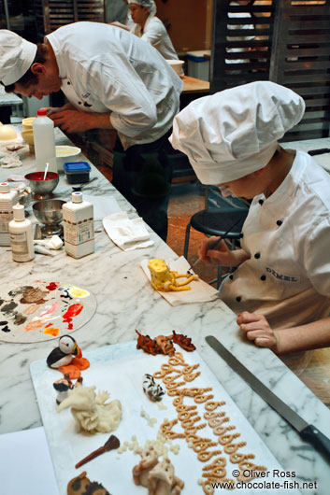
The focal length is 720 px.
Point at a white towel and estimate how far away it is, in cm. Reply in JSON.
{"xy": [127, 232], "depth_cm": 195.2}
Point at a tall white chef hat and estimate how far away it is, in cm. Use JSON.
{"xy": [236, 129], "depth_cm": 160.1}
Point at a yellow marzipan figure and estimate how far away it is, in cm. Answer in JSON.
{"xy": [168, 276], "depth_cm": 169.2}
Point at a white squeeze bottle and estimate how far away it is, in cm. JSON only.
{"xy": [78, 226], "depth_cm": 180.0}
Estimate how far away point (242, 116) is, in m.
1.598
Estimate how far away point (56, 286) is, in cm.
170.6
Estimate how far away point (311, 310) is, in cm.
180.9
